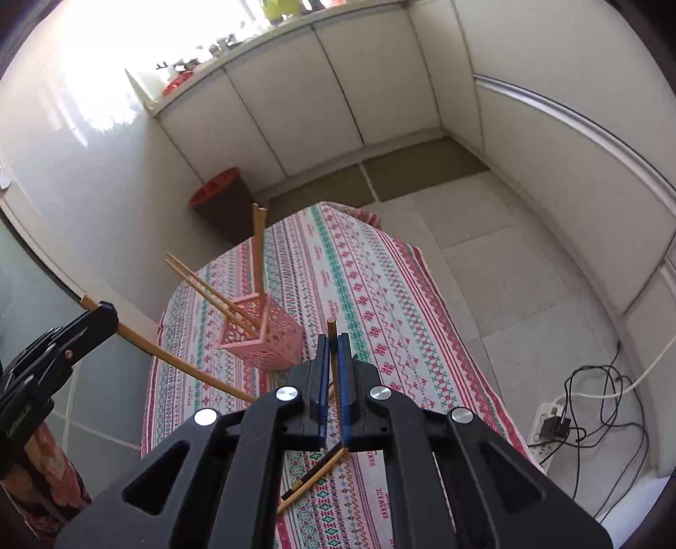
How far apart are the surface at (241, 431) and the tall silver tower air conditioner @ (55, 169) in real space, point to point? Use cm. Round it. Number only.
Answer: not found
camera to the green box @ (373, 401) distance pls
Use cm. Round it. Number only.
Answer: no green box in this image
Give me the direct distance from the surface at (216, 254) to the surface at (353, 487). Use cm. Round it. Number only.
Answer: 112
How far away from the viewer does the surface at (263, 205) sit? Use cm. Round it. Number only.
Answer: 129
